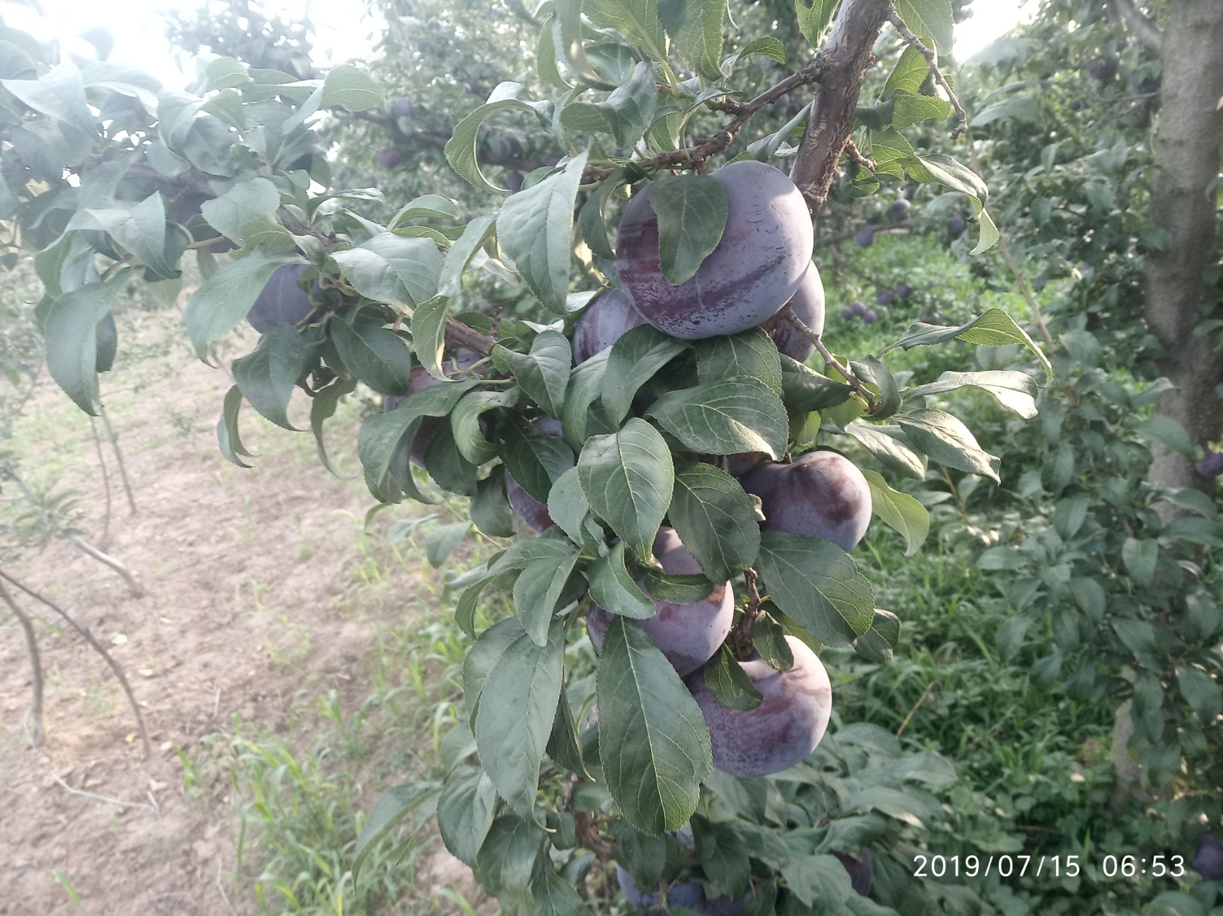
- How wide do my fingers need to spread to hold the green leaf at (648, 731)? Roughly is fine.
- about 3 cm
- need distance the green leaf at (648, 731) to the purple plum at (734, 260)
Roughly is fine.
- about 16 cm
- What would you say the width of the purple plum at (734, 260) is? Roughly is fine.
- about 6 cm
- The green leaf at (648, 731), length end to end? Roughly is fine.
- about 7 cm
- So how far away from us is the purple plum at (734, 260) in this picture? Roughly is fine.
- about 30 cm
